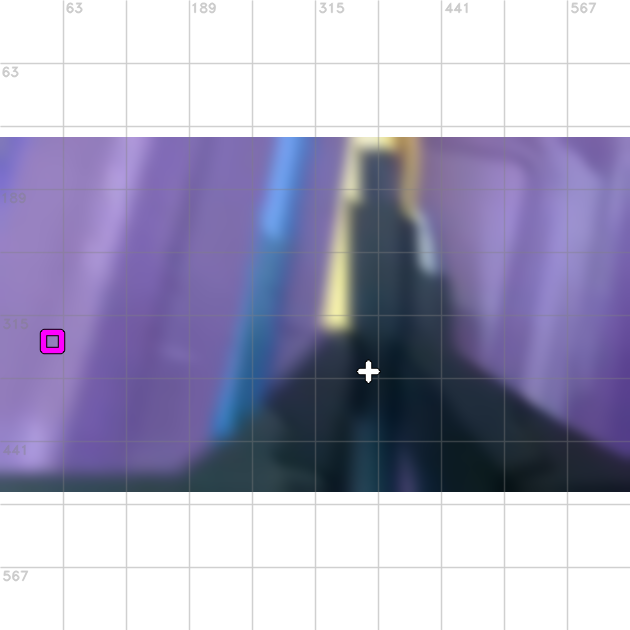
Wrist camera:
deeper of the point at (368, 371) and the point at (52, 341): The point at (52, 341)
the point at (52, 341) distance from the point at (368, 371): 8.6 cm
